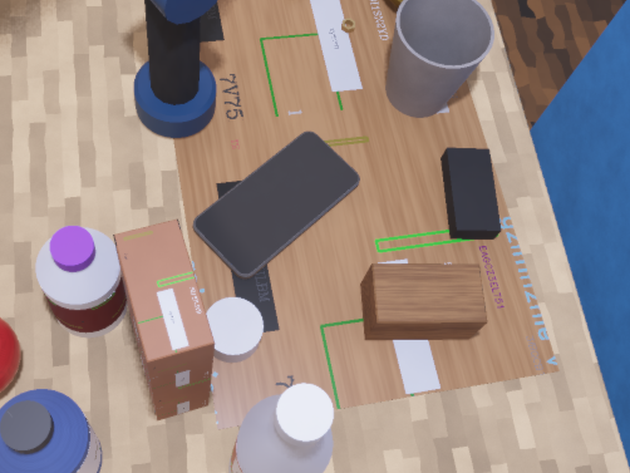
Depth order question: does the spot at pixel [165, 232] come after the block @ [422, 301] going away from the camera?
Options: No | Yes

No

Find the depth of the phone @ [275, 205].
Options: 14.5 inches | 28.3 inches

28.3 inches

What's the extra depth of the spot at pixel [528, 65] beyond the spot at pixel [106, 297]?
Options: 53.4 inches | 27.1 inches | 13.8 inches

53.4 inches

What's the depth to the spot at pixel [546, 39]?
Options: 45.7 inches | 134.4 inches | 78.3 inches

78.3 inches

the camera and the spot at pixel [99, 98] more than 50 inches apart?
Options: No | Yes

No

How far back from the lens is the spot at pixel [45, 461]?
Options: 19.9 inches | 9.0 inches

19.9 inches

please estimate depth for the spot at pixel [180, 30]
Options: 77.5 inches | 35.9 inches | 24.5 inches | 52.8 inches

24.5 inches

